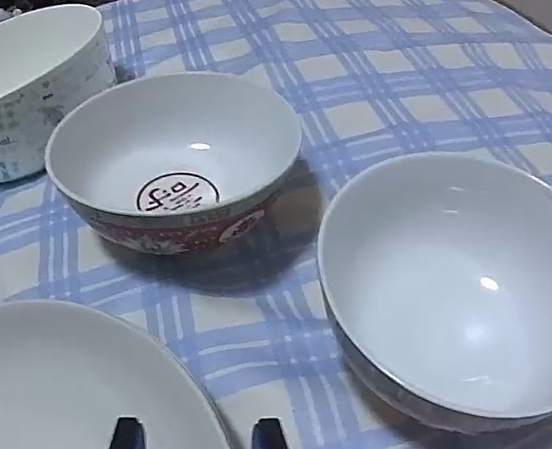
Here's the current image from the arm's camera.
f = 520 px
<question>From this vantage point, how far off is the spot at (208, 351)?
1. 0.730 metres
2. 0.198 metres
3. 1.401 metres
4. 0.380 metres</question>
<answer>2</answer>
<question>Distance of the spot at (95, 321) from the lens?
1. 0.188 metres
2. 0.105 metres
3. 0.337 metres</question>
<answer>1</answer>
<question>What's the distance to the spot at (361, 313) from the camera position?
1. 0.099 metres
2. 0.195 metres
3. 0.384 metres</question>
<answer>2</answer>
<question>Checking: how far is the spot at (247, 414) from my camera right now?
1. 0.101 metres
2. 0.181 metres</question>
<answer>2</answer>
<question>Range to the spot at (270, 100)?
1. 0.397 metres
2. 0.158 metres
3. 0.250 metres
4. 0.629 metres</question>
<answer>3</answer>
<question>Give an estimate of the distance between the spot at (208, 351) and the spot at (270, 100).
1. 0.124 metres
2. 0.080 metres
3. 0.298 metres
4. 0.192 metres</question>
<answer>1</answer>
<question>Can you tell how far the spot at (42, 230) is from the camera?
1. 0.177 metres
2. 0.360 metres
3. 0.253 metres
4. 0.125 metres</question>
<answer>3</answer>
<question>What's the distance from my viewpoint to the spot at (327, 32)?
1. 0.376 metres
2. 0.266 metres</question>
<answer>1</answer>
